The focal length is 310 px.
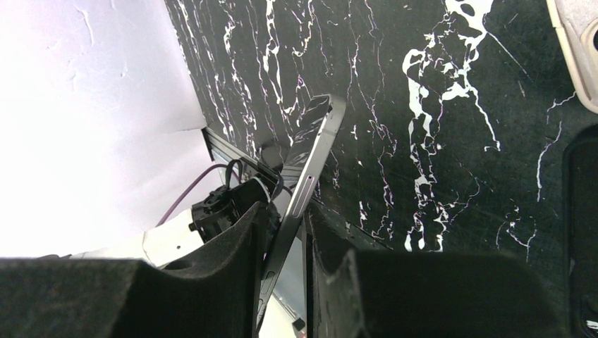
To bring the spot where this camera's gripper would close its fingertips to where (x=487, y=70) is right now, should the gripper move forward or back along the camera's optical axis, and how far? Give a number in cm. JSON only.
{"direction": "forward", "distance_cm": 3.2}

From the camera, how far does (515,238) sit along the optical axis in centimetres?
21.4

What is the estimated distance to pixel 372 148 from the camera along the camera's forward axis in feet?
0.963

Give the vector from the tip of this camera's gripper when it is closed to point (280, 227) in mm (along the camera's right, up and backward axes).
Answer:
(-1, -8, 9)

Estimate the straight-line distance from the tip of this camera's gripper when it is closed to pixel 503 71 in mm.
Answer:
148

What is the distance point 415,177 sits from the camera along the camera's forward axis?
26.5cm

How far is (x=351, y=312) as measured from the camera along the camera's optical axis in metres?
0.044

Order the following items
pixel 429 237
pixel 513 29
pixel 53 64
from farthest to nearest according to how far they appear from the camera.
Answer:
pixel 53 64 → pixel 429 237 → pixel 513 29

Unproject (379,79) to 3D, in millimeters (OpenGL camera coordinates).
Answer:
(66, 76, -250)

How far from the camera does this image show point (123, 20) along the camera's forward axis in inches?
23.24

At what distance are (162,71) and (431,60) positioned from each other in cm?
61.5

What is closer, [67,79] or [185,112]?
[67,79]

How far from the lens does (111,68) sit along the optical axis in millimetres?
605

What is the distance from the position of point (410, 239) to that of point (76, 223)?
699 mm

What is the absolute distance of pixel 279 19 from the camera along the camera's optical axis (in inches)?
12.69

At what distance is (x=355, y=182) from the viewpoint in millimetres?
341

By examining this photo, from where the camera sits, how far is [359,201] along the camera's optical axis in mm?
351

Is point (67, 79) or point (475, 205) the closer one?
point (475, 205)

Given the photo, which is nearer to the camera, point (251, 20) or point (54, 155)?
point (251, 20)

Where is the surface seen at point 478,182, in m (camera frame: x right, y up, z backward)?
(0.129, -0.008, -0.218)

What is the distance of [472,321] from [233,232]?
8.1 centimetres

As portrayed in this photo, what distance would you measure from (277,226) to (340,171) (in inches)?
8.76

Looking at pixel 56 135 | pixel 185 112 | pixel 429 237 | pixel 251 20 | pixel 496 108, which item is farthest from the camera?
pixel 185 112

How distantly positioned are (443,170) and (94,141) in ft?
2.199

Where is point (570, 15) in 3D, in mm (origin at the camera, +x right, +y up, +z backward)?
(122, 71, -137)

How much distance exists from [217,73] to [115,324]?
1.799ft

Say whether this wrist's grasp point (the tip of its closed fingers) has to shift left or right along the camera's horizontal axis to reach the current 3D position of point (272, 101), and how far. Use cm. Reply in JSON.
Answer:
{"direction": "left", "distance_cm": 2.9}
